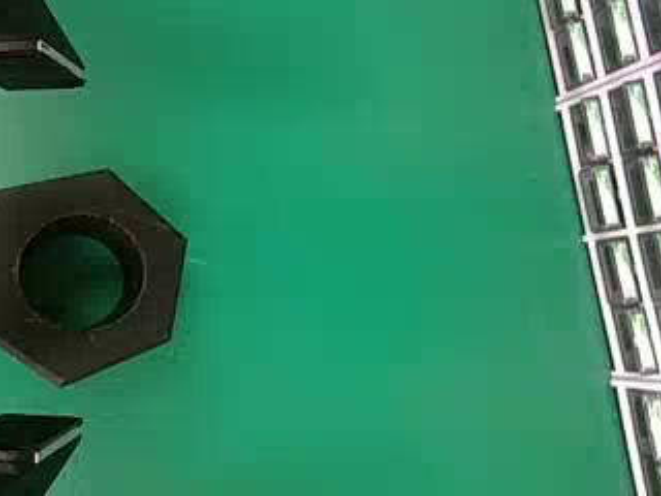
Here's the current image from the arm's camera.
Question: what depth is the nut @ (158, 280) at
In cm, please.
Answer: 20.4 cm.

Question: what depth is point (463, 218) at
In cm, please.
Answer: 42.4 cm.

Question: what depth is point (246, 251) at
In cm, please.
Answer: 28.4 cm.

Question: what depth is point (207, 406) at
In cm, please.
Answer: 25.5 cm.

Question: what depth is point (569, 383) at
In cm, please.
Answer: 48.5 cm.

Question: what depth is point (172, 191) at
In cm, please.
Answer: 26.1 cm.

